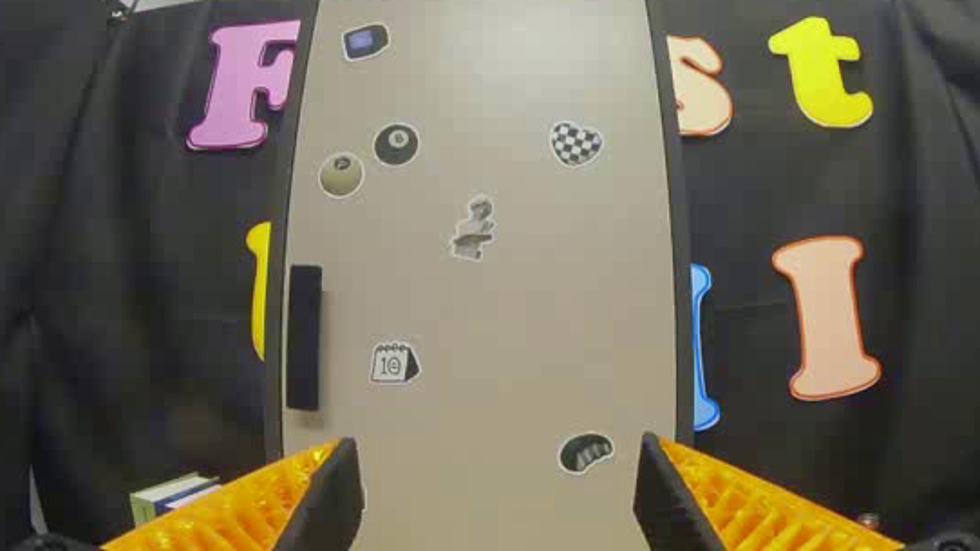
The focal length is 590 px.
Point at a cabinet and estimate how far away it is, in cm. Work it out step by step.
Pixel: (485, 318)
Edge pixels: (284, 317), (678, 324)
Span in the image = √((678 − 284)² + (324 − 317)²) = 394 px
Real span ≈ 34.4 cm
Distance from the camera = focal length × real span ÷ span in the image = 590 × 34.4 ÷ 394 = 51.5 cm
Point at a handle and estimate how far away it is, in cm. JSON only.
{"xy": [304, 335], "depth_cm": 48.5}
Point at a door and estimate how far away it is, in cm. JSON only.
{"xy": [498, 515], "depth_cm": 44.9}
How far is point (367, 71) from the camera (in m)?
0.566
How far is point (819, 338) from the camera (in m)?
0.869
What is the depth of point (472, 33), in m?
0.570
